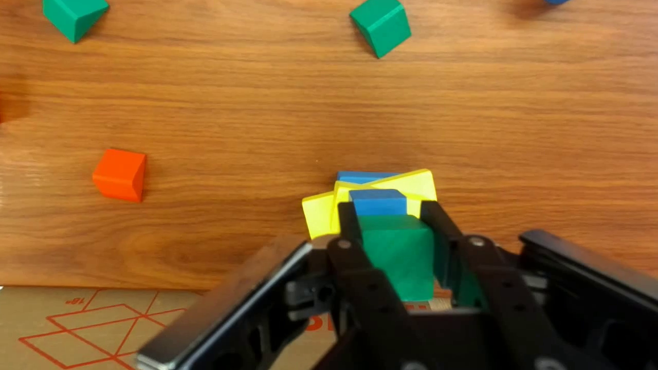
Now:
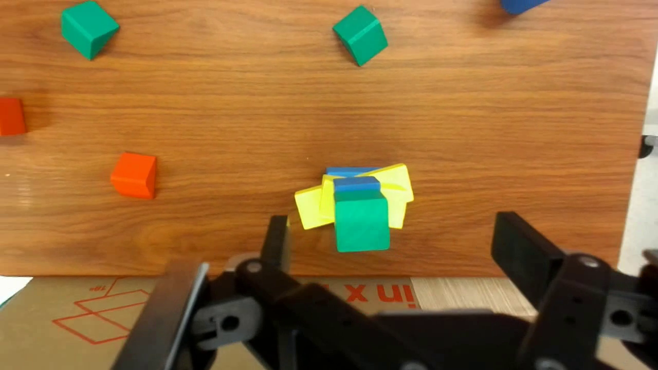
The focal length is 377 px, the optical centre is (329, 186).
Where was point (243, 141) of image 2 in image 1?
[245, 139]
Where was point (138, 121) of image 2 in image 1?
[126, 113]
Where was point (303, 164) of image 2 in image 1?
[311, 167]
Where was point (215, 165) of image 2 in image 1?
[212, 166]
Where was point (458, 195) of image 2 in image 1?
[484, 206]
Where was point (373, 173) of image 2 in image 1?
[393, 180]
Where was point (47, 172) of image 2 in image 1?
[22, 168]
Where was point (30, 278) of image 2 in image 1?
[1, 288]
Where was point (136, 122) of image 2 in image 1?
[125, 114]
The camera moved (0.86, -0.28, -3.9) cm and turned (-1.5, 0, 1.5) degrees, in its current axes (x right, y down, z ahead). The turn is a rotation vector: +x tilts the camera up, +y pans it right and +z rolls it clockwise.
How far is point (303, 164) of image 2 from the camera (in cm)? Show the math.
In image 1: (311, 167)
Lens distortion: small
With the camera's turn undone = (311, 167) rotated by (1.5, 0, -1.5) degrees = (310, 158)
Shift in x = 310 - 303 = 7 px, too small to triangulate
Depth: about 34.2 cm
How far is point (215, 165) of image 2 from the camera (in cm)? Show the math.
In image 1: (212, 166)
Lens distortion: small
With the camera's turn undone = (212, 166) rotated by (1.5, 0, -1.5) degrees = (211, 159)
Shift in y = 159 - 165 = -6 px, too small to triangulate
Depth: about 34.1 cm
